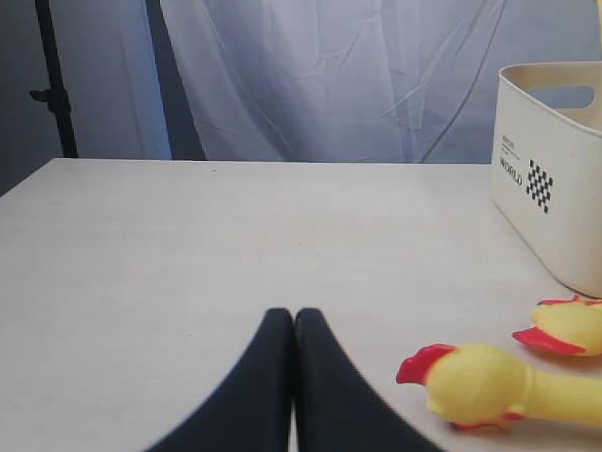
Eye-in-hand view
### what depth is the spot at column 475, row 412 at
(in cm) A rough figure will do. Write numbers in words.
thirty-one centimetres

### Where in the image can you see a pale curtain? If something is missing from the image, reply "unknown".
column 352, row 69

### What's the z-distance of the spot at column 107, row 9 from the camera? (in cm) A rough figure will do. Write numbers in words.
ninety-two centimetres

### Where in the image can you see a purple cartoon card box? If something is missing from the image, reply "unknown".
unknown

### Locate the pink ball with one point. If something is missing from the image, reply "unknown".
unknown

